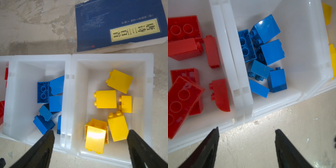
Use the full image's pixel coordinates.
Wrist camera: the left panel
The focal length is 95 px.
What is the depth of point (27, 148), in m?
0.257
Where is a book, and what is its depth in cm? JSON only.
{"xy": [103, 22], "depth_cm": 21.7}
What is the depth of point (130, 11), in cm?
20.5
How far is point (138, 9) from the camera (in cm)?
20.1
